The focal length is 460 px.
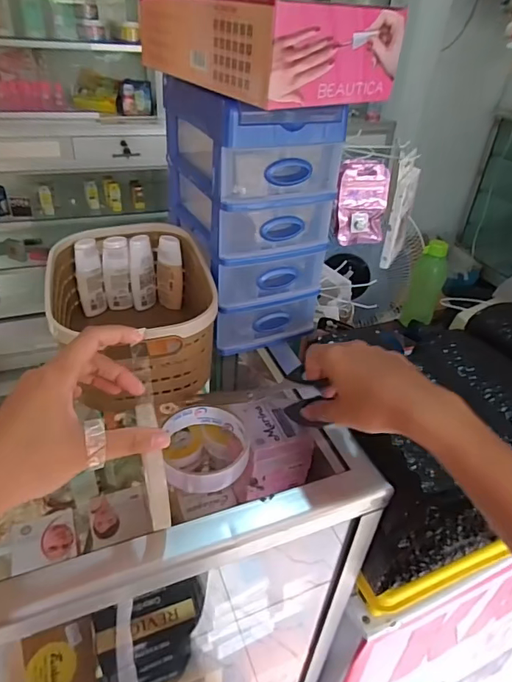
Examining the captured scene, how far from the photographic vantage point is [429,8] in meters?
1.847

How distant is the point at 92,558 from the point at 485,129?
9.201ft

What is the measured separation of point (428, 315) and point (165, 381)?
73.1 cm

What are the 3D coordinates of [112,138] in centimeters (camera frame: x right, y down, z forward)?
(-48.6, -68.5, 155.3)

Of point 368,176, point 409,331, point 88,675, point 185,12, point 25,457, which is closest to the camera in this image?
point 25,457

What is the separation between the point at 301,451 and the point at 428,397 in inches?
8.95

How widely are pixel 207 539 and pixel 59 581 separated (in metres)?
0.108

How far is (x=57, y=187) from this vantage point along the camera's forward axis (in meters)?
1.634

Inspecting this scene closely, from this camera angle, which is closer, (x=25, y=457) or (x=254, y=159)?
(x=25, y=457)

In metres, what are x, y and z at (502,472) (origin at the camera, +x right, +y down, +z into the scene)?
(0.154, 0.083, 0.292)

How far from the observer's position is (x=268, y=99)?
0.337 m

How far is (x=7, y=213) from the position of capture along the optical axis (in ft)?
5.291

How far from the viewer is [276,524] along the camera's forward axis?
0.378 meters

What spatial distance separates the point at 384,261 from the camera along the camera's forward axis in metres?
0.629

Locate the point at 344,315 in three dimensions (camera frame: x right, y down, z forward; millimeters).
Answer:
(137, -39, 716)

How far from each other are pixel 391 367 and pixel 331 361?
0.046 meters

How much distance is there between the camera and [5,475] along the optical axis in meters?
0.247

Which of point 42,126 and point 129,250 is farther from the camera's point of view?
point 42,126

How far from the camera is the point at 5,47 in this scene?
1609 mm

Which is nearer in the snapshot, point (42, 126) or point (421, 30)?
point (42, 126)

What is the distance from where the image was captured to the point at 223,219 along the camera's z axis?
44.4 cm

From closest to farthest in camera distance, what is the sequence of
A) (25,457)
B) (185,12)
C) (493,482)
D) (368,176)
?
1. (25,457)
2. (493,482)
3. (185,12)
4. (368,176)

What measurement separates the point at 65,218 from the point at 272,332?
4.639 feet
